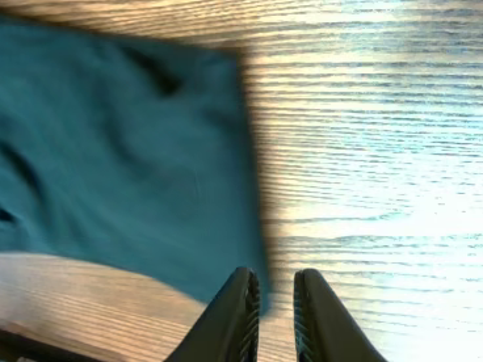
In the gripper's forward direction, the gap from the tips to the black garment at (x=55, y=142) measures 159 millimetres.
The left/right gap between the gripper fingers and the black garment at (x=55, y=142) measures 133 millimetres to the left.
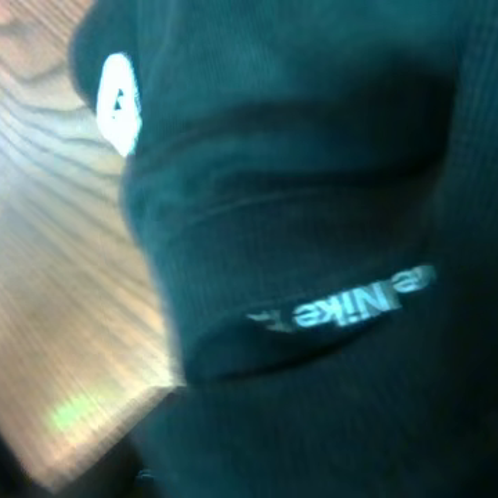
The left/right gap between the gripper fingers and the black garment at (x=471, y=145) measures 27 millimetres to the right.
